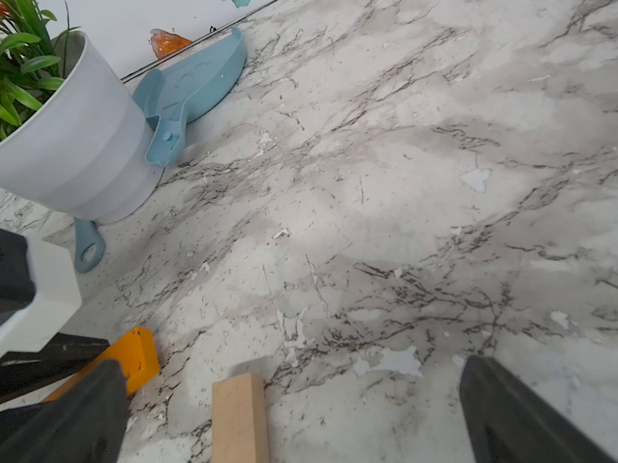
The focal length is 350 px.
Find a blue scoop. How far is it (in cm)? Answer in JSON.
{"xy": [169, 84], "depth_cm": 42.3}
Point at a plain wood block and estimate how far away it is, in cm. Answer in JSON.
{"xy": [239, 460], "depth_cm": 16.8}
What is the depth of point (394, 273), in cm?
20.0
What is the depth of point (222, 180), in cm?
29.9
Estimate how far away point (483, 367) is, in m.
0.09
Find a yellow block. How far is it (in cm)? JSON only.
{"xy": [134, 349], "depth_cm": 22.0}
